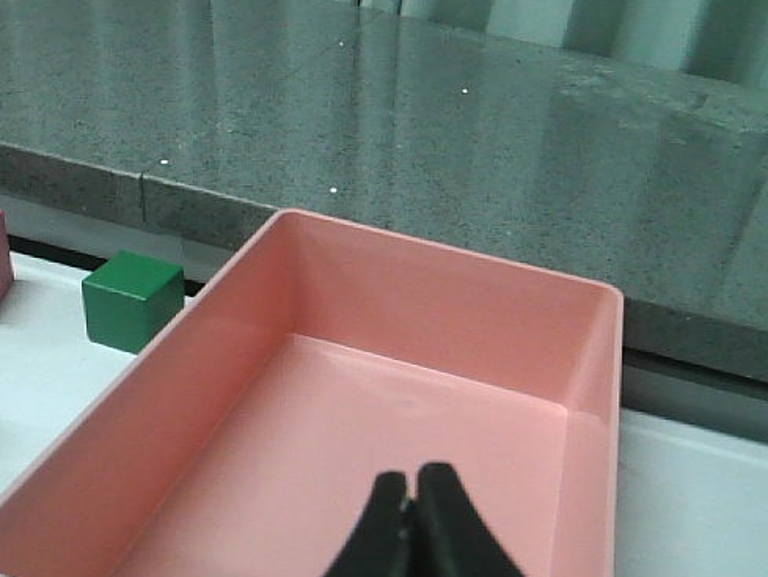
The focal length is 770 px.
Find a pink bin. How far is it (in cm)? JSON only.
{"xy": [349, 352], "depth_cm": 56.9}
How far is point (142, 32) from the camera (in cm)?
84.2
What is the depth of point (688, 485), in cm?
50.9
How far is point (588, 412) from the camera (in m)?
0.471
